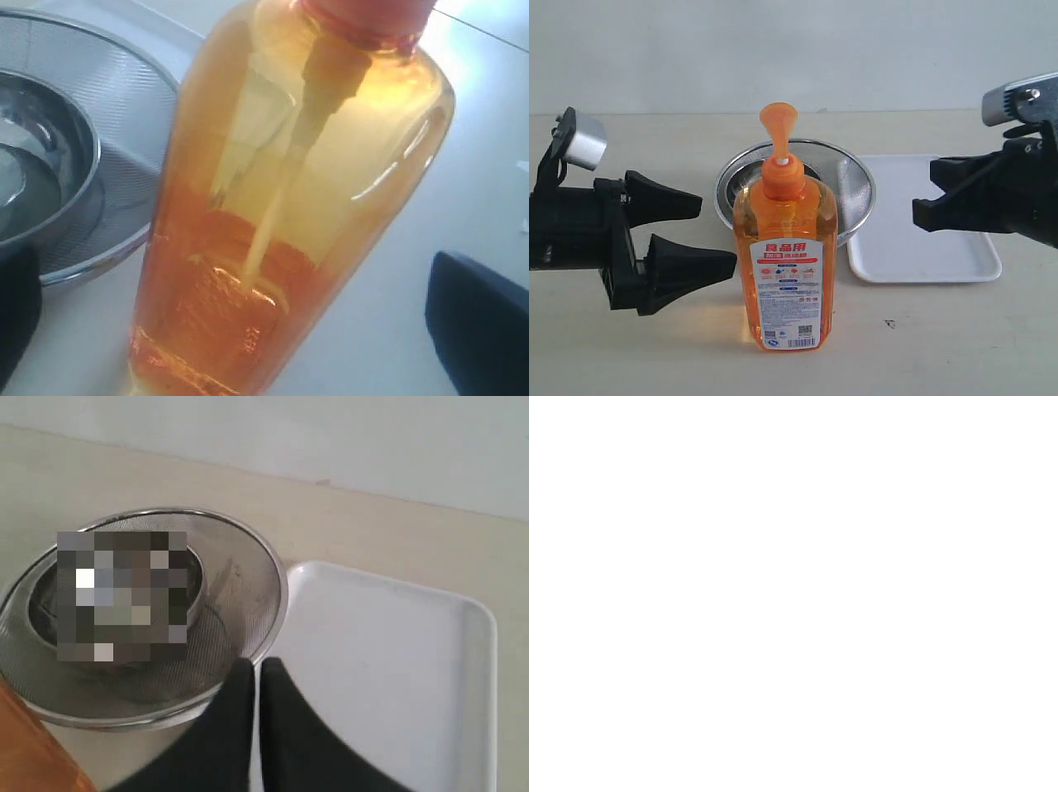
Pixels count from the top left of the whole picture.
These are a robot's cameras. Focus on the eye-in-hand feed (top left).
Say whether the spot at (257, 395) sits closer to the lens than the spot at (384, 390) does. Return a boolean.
True
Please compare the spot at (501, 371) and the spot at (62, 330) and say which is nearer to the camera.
The spot at (501, 371)
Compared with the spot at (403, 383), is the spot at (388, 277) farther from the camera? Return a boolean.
True
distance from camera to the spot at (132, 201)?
0.318 m
